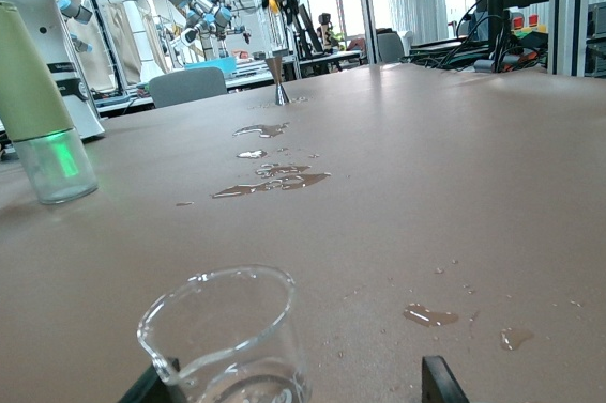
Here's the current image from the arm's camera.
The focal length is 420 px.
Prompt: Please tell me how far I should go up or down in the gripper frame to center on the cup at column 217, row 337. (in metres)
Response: up 0.015

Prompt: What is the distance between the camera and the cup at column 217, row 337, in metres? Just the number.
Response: 0.150

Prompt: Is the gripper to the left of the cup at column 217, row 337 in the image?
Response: Nope.

